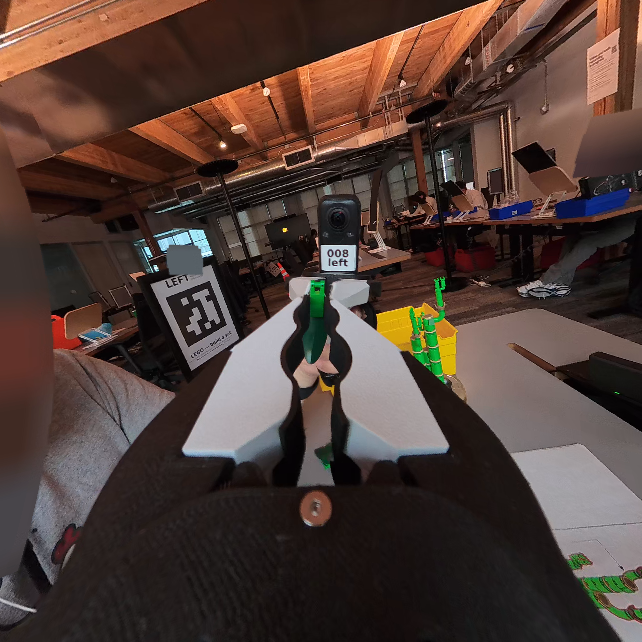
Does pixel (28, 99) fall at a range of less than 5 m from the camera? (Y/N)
Y
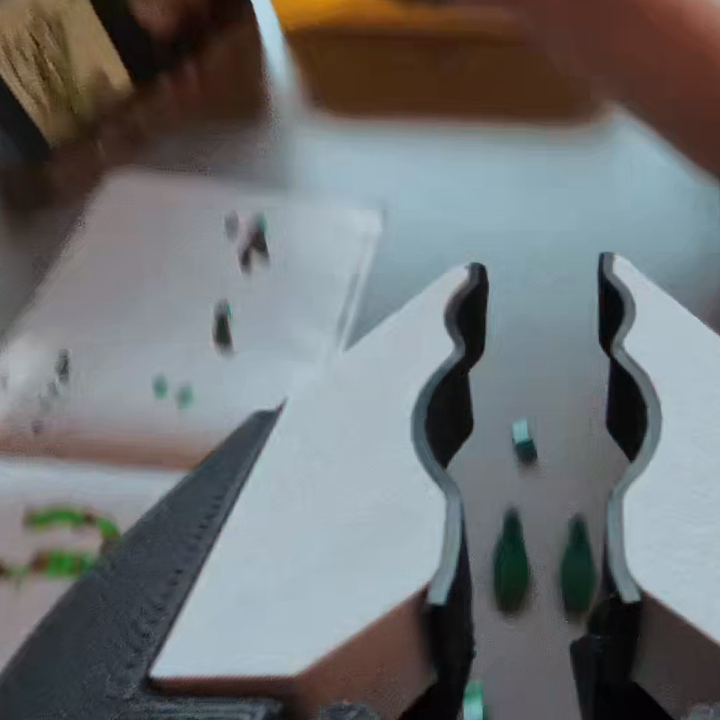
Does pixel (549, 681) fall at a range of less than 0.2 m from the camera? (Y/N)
N
